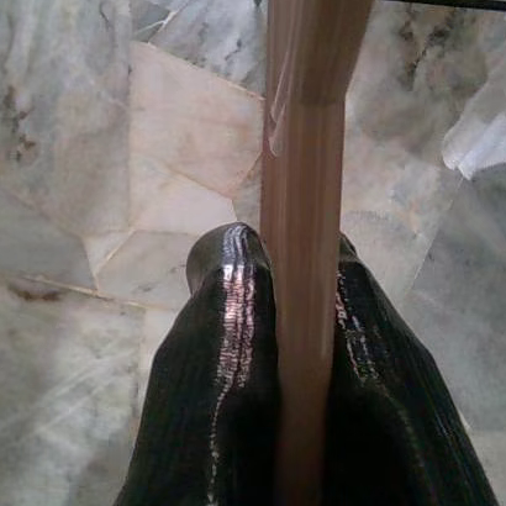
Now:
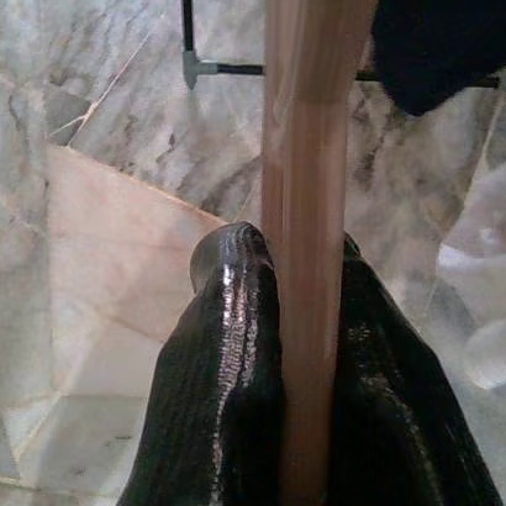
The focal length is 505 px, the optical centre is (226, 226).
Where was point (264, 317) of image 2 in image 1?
on the gripper
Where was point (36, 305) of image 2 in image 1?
[116, 160]
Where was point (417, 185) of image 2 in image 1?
[454, 90]
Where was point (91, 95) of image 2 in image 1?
[171, 6]
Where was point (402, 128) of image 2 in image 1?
[443, 45]
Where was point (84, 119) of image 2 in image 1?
[163, 23]
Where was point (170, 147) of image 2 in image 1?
[237, 48]
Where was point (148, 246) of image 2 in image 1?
[215, 121]
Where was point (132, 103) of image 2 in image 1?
[206, 13]
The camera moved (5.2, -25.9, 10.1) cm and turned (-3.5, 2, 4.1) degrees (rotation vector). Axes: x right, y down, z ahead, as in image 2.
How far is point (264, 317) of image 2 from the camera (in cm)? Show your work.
Match in image 1: it moves with the camera, so can't triangulate
Depth ≈ 6.2 cm
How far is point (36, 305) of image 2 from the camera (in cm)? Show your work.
Match in image 1: (116, 160)
Lens distortion: small
Without the rotation = (116, 160) rotated by (3.5, -2, -4.1) degrees = (91, 137)
Parallax in y = 137 − 305 = -168 px
Pixels from centre = 137 − 226 = -89 px
Depth = (focal length × move down − pixels from centre × move ahead) / parallax = (505 × (-25.9) − (-89) × 10.1) / (-168) = (-13079.5 − (-898.9)) / (-168) = -12180.6 / (-168) = 72.5 cm
